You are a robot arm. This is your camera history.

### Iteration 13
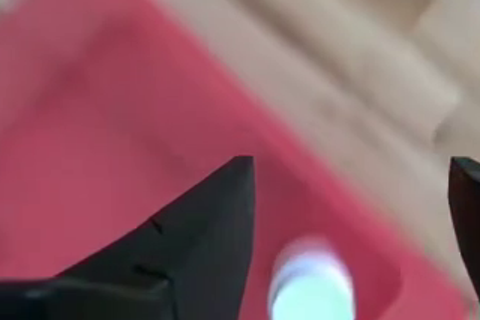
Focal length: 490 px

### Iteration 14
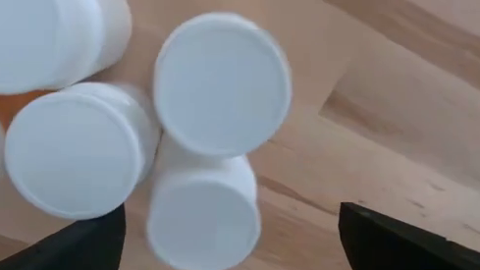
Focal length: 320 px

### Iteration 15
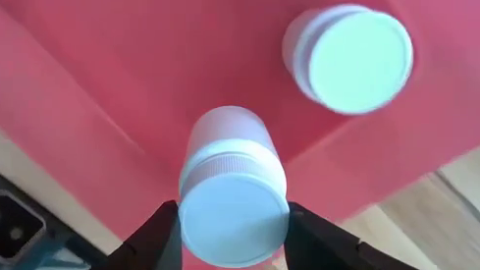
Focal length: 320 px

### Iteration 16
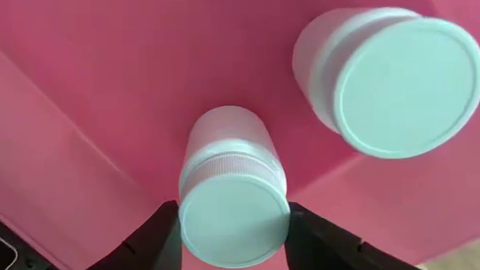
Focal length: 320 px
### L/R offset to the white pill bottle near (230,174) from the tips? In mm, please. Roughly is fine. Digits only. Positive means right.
-3

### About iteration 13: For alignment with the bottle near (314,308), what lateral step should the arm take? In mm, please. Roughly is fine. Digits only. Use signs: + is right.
-10

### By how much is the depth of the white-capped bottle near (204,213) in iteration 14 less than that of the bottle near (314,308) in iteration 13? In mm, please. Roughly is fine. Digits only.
113

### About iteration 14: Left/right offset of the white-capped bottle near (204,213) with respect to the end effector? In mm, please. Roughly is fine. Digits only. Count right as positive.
-11

